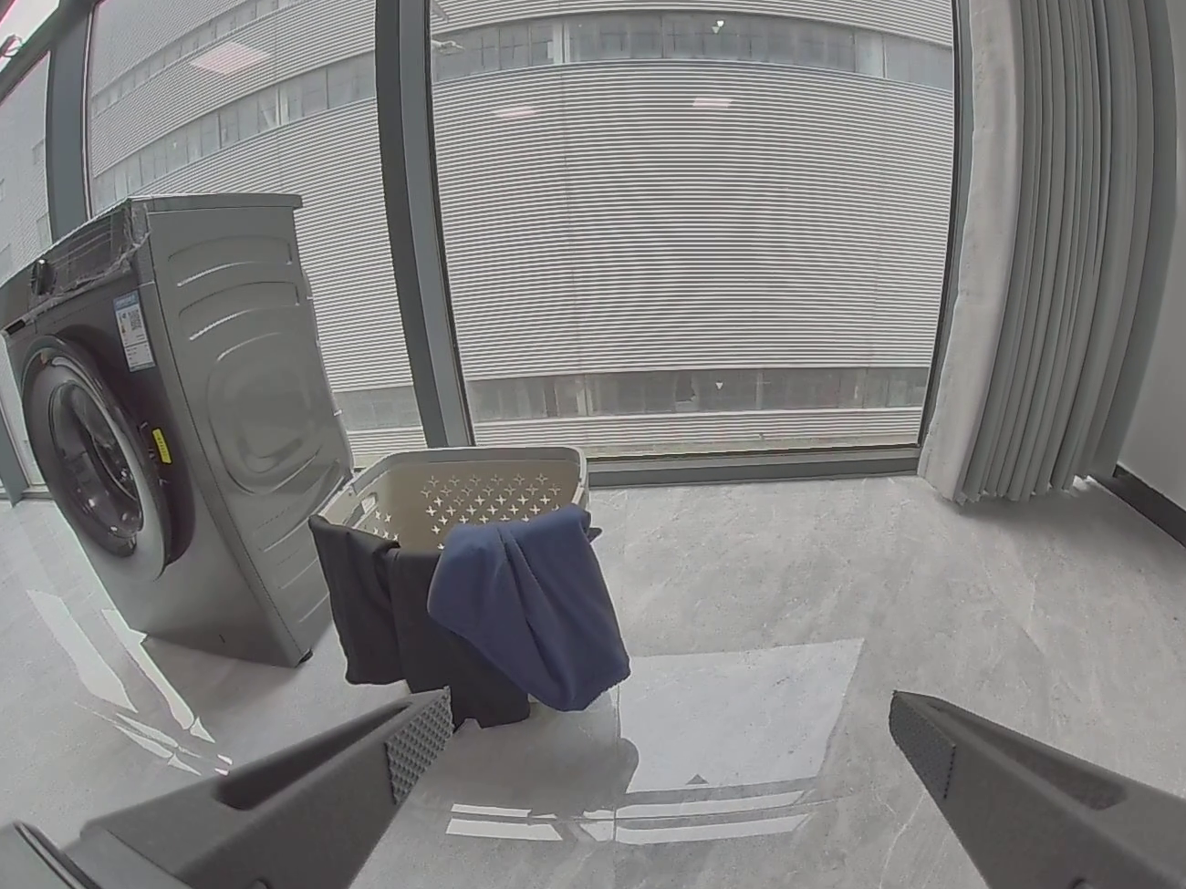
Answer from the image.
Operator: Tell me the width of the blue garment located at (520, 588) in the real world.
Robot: 0.195 m
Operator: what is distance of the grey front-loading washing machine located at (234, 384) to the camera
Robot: 0.609 m
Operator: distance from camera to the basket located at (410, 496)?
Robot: 0.791 m
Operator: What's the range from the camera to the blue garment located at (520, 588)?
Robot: 0.529 m
